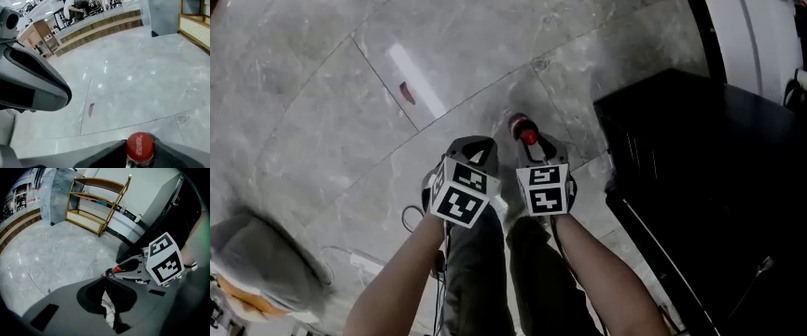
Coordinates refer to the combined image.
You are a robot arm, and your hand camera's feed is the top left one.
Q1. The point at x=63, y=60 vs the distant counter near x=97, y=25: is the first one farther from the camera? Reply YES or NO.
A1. NO

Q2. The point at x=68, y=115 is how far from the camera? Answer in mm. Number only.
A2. 528

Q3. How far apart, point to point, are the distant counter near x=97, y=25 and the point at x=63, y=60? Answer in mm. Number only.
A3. 830

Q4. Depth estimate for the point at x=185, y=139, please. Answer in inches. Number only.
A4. 7.6

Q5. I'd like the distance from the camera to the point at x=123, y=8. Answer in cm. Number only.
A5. 155.1

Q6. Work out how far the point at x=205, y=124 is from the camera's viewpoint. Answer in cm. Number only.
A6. 18.0

